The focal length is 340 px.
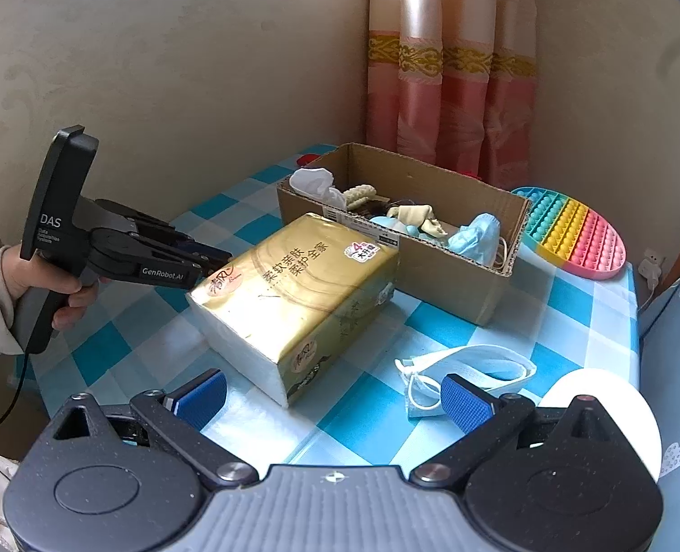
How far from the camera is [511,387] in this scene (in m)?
0.18

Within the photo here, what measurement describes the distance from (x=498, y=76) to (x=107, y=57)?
2.351 ft

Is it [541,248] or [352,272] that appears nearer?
[352,272]

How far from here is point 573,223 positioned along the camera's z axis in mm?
387

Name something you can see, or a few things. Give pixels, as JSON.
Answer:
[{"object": "pale blue face mask", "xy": [464, 371]}]

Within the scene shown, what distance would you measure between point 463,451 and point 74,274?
0.24 metres

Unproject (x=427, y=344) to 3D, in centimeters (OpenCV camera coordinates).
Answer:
(7.0, 5.5, 26.0)

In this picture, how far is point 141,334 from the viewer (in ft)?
0.87

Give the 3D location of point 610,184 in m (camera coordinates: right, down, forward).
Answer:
(0.858, -0.308, 0.783)

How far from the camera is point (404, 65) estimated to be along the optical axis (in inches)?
18.51

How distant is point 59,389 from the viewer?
212 millimetres

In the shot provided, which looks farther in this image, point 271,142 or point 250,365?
point 271,142

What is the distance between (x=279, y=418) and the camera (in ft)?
0.70

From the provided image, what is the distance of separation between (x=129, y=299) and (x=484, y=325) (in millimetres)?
346

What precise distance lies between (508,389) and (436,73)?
48.7 centimetres

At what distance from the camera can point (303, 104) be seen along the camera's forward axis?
521 mm

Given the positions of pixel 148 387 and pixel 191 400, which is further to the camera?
pixel 148 387

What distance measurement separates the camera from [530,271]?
1.087 ft
